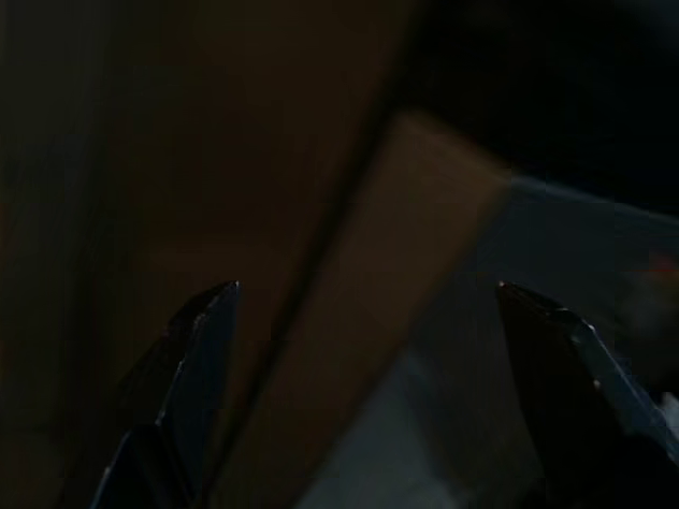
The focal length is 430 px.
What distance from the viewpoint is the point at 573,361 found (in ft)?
0.246

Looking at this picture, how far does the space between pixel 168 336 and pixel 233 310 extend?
0.027 metres

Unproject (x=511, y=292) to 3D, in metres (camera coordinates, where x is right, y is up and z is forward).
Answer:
(0.041, -0.009, 0.101)

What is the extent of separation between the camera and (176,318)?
0.084m

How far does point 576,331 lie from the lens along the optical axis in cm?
7.9

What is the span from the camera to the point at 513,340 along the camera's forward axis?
99 mm

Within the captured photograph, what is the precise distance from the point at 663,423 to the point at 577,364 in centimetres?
1.4

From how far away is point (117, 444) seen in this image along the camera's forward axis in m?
0.061

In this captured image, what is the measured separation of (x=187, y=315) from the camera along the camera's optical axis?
0.085 meters

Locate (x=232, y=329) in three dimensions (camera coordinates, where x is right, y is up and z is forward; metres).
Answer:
(-0.026, -0.018, 0.105)

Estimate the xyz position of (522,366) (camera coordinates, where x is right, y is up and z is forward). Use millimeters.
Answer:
(40, -25, 93)

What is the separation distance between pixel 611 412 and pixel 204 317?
7.3 cm

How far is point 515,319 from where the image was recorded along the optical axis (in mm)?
98

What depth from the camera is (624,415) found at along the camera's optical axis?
6.4 cm

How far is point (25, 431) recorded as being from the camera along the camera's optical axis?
826mm
